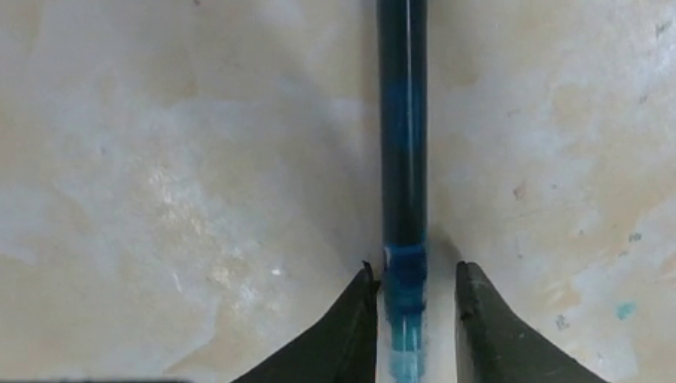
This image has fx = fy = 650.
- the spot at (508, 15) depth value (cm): 13
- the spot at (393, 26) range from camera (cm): 12
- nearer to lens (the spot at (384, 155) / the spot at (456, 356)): spot at (384, 155)
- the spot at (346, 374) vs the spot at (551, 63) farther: spot at (551, 63)
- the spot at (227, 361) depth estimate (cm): 16
